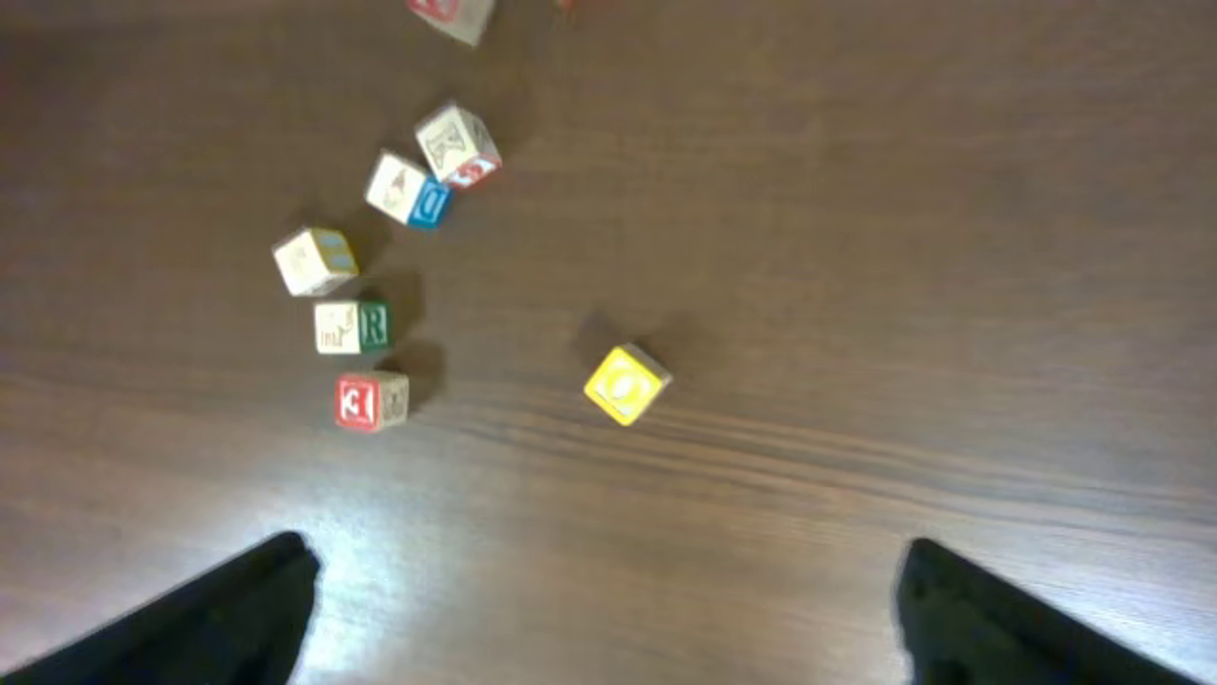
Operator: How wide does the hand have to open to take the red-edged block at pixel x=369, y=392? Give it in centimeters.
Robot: 4 centimeters.
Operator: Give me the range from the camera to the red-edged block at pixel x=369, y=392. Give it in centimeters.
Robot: 36 centimeters.
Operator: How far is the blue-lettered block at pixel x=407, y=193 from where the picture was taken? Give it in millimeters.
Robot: 342 millimeters.
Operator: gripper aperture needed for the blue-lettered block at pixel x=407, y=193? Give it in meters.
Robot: 0.04 meters.
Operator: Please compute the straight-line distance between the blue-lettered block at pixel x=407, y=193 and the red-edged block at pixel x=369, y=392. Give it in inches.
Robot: 5 inches.
